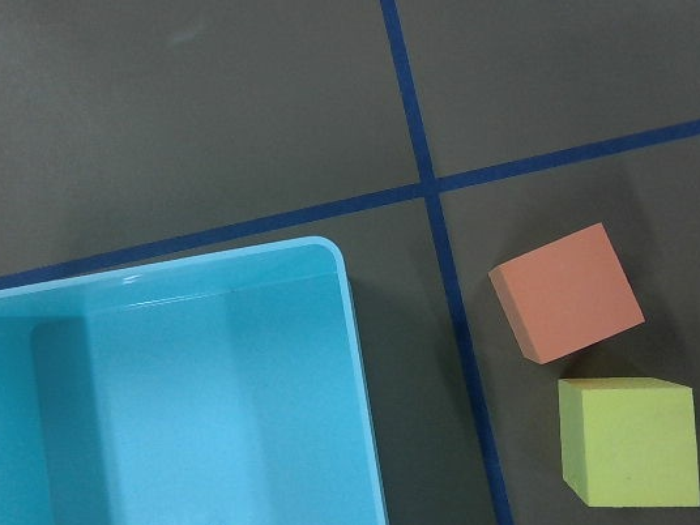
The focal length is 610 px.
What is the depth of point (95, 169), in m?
0.426
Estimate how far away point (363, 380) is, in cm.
32.5
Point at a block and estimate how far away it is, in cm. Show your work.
Position in the image: (627, 429)
Edges: (562, 442), (695, 442)
Size in the image = 695 - 562 = 133 px
True size ≈ 7.6 cm
Distance from the camera = focal length · true size / size in the image = 610 · 7.6 / 133 = 34.9 cm
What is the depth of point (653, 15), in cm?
40.7
